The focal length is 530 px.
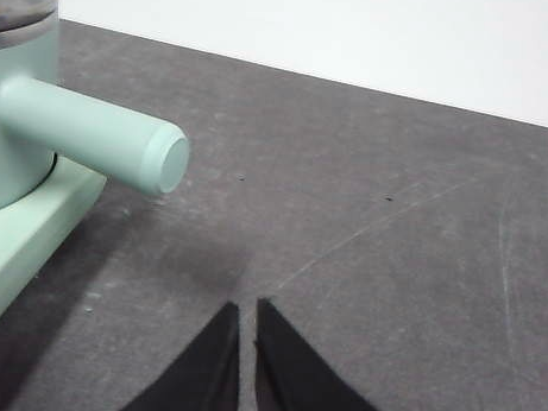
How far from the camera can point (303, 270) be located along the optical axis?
0.359 metres

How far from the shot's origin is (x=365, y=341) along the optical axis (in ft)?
1.035

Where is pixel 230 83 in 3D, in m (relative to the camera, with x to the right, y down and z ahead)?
(-0.052, -0.146, 0.634)

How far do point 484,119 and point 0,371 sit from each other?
2.080ft

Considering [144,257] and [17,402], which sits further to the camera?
[144,257]

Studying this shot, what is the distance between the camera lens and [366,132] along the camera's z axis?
585 mm

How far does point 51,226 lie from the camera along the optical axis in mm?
266

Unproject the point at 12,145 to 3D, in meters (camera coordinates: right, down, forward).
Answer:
(-0.121, -0.028, 0.243)

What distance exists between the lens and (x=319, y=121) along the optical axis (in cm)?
58.5

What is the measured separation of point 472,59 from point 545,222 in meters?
0.284

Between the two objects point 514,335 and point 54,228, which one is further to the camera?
point 514,335

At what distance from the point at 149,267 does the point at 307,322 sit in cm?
10.2

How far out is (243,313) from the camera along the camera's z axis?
0.313 meters

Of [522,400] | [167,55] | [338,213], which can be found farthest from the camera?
[167,55]

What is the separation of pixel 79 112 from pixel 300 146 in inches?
12.64

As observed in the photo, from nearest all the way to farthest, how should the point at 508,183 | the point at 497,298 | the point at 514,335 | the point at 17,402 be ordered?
the point at 17,402 → the point at 514,335 → the point at 497,298 → the point at 508,183

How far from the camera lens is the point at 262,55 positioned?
2.351ft

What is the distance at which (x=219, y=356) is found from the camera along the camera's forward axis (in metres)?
0.094

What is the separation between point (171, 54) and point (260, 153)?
27.0 cm

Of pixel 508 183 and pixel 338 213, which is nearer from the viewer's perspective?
pixel 338 213

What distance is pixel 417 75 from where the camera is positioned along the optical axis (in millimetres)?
706

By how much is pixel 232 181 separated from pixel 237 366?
0.332 metres

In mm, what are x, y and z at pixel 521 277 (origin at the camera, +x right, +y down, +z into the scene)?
(180, 52, 405)
